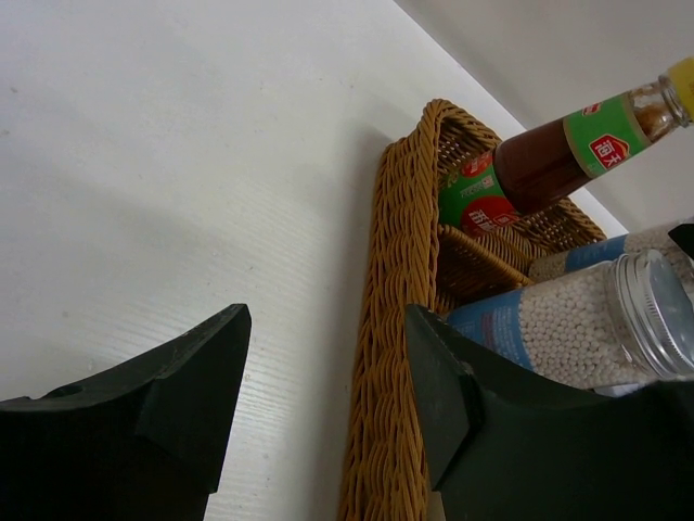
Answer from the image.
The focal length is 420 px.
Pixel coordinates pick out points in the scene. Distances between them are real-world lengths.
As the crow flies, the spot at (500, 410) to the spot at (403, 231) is 22.4 cm.
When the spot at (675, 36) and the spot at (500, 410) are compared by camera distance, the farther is the spot at (675, 36).
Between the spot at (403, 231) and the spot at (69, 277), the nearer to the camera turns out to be the spot at (69, 277).
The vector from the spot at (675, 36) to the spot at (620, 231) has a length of 31.5 cm.
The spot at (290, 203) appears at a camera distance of 27.8 cm.
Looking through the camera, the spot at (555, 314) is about 20.4 cm away.
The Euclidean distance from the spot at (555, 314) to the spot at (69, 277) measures 22.7 cm.
